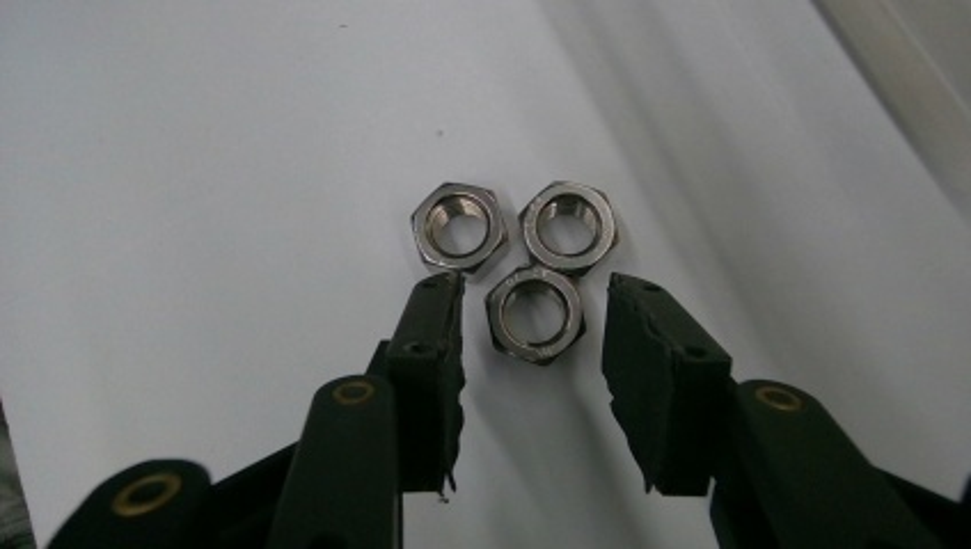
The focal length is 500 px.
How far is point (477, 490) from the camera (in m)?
0.113
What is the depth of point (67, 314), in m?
0.132
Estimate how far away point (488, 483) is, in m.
0.114
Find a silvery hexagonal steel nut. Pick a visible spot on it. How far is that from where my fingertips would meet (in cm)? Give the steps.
Where the fingertips would meet: at (524, 303), depth ~ 11.2 cm
Silvery hexagonal steel nut: at (456, 200), depth ~ 11.9 cm
Forward = object depth - fingertip depth = 11.9 - 11.2 = 0.7 cm
Right of the fingertips ~ -1.6 cm
Down from the fingertips ~ -2.4 cm
Total distance = sqrt(forward**2 + right**2 + down**2) = sqrt(0.7**2 + (-1.6)**2 + (-2.4)**2) = 3.0 cm
